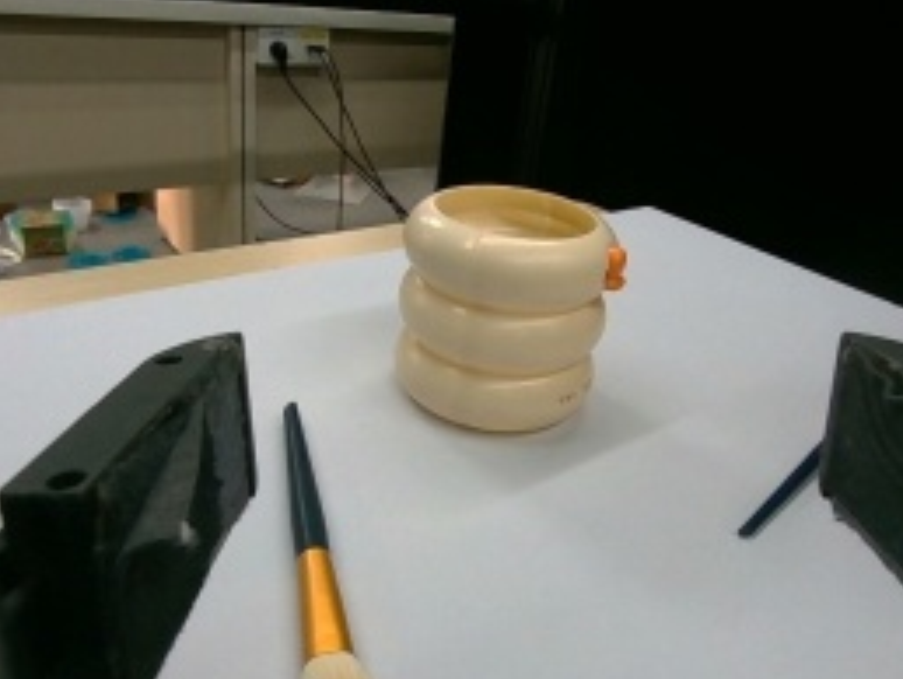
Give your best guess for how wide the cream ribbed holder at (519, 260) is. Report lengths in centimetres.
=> 9.6 centimetres.
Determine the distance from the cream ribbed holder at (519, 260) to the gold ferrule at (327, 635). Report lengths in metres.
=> 0.165 metres.
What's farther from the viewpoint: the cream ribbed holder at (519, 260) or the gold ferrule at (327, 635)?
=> The cream ribbed holder.
